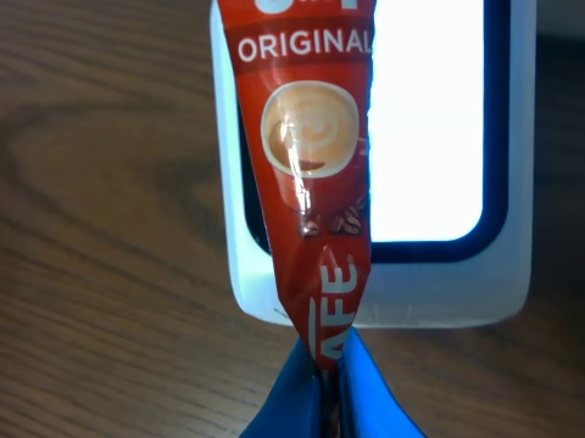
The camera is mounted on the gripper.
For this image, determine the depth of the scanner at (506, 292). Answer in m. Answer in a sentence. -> Looking through the camera, the scanner at (506, 292) is about 0.110 m away.
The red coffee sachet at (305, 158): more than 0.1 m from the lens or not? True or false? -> false
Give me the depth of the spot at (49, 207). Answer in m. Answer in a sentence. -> The depth of the spot at (49, 207) is 0.220 m.
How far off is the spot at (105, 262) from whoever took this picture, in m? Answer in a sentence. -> From where the picture was taken, the spot at (105, 262) is about 0.208 m away.
